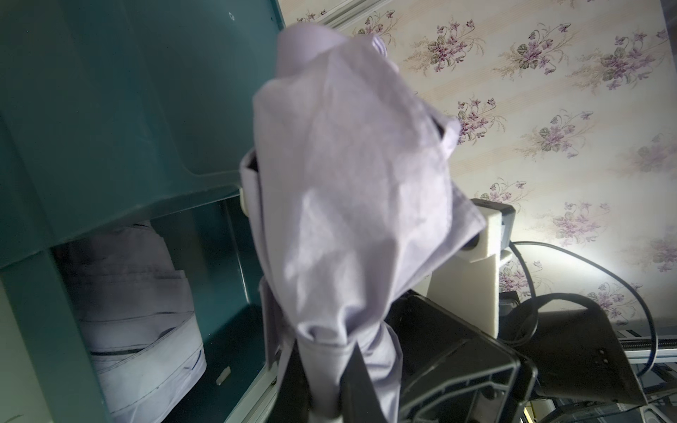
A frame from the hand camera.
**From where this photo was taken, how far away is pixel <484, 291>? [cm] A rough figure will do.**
16 centimetres, roughly.

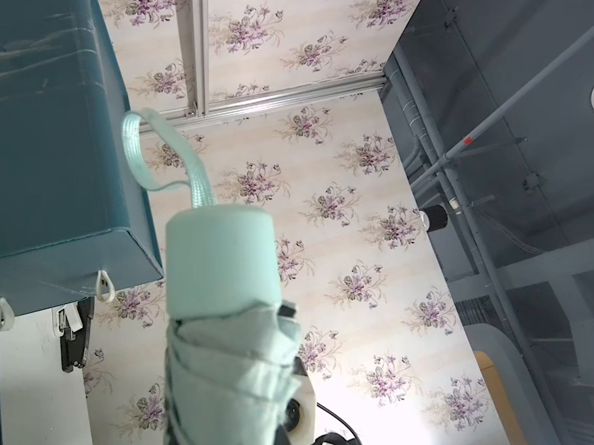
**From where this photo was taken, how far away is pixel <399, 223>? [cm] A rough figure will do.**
110 centimetres, roughly.

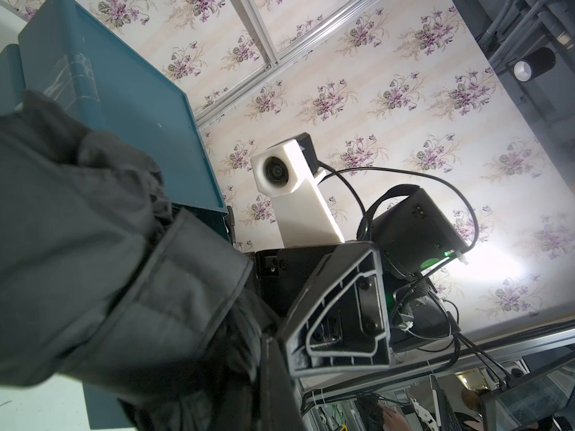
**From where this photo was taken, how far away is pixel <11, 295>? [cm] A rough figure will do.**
5 centimetres, roughly.

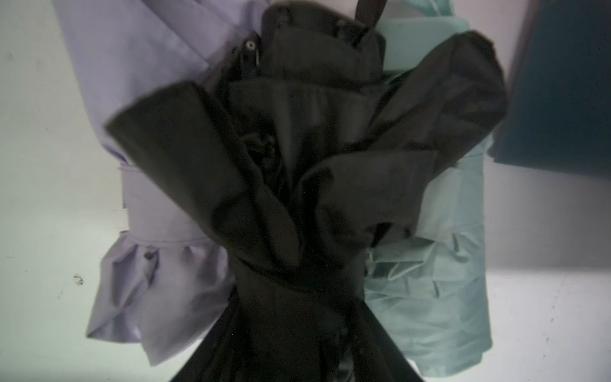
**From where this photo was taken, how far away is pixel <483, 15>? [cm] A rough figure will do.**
12 centimetres, roughly.

